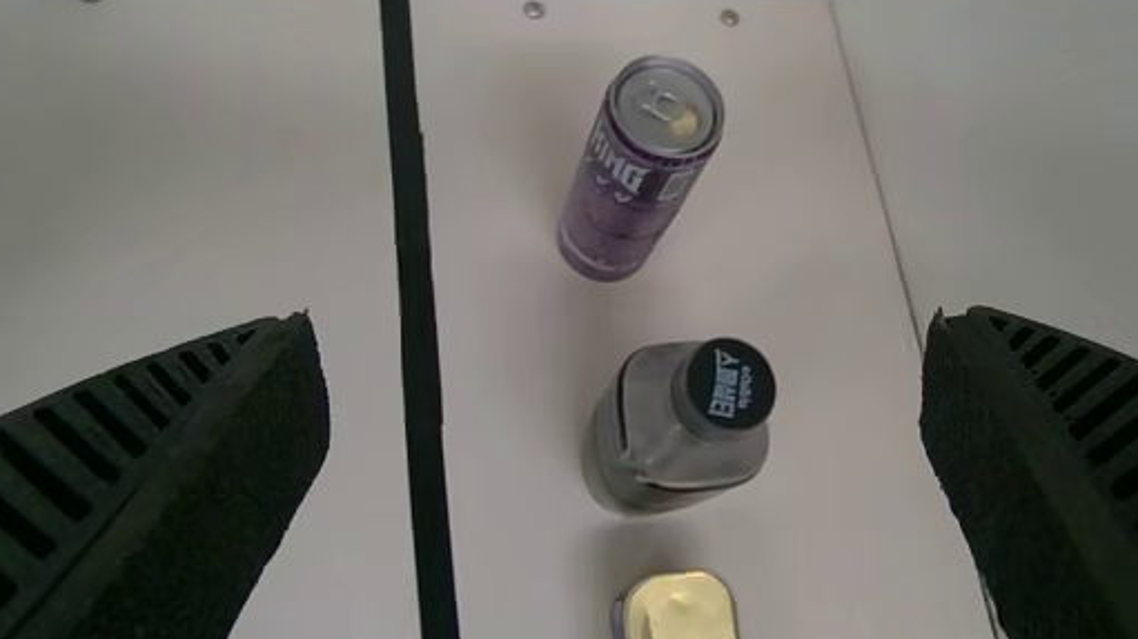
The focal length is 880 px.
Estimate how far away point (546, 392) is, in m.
0.491
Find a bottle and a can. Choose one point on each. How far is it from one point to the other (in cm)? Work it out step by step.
Bottle: pixel (678, 435), depth ~ 36.0 cm
Can: pixel (653, 141), depth ~ 39.6 cm
Gap in the image plane ~ 12.7 cm
Depth gap = 39.6 - 36.0 = 3.6 cm
Distance = sqrt(gap in the image plane**2 + depth gap**2) = sqrt(12.7**2 + 3.6**2) = 13.2 cm
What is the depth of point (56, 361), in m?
0.427
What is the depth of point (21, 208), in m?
0.448
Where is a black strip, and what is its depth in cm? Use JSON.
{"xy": [406, 136], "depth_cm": 52.4}
